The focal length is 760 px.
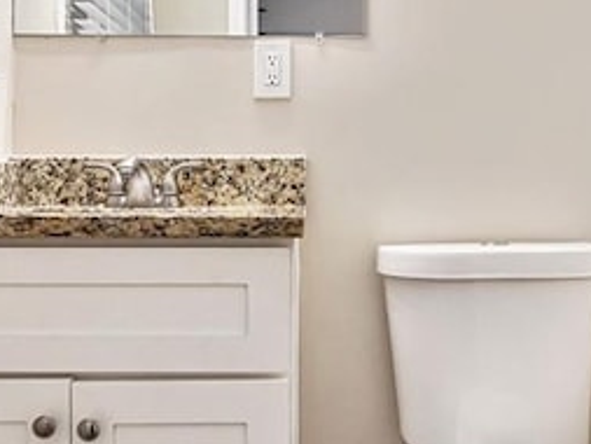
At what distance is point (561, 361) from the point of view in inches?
52.3

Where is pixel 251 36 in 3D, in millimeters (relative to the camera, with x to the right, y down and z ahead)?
(-88, -371, 1505)

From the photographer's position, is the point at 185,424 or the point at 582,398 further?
the point at 582,398

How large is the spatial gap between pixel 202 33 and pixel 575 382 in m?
0.97

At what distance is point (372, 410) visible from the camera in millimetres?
1504

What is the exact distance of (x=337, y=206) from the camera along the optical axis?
1.49 metres

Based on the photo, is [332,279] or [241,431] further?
[332,279]

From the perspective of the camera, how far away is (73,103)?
4.99ft

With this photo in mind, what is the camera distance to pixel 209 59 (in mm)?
1512

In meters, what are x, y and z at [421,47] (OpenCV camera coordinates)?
(0.25, -0.35, 1.49)

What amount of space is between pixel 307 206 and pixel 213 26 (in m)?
0.41

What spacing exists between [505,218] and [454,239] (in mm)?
110

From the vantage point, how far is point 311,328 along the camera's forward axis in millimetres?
1499

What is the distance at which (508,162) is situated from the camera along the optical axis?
1486 millimetres

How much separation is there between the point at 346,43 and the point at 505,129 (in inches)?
14.1

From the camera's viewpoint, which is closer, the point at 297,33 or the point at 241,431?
the point at 241,431

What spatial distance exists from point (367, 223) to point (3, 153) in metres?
0.73

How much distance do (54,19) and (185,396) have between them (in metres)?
0.89

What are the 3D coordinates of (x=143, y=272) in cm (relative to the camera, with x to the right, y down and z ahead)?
(-21, 7, 103)

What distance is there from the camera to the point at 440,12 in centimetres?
149

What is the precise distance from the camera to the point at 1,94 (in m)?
1.49
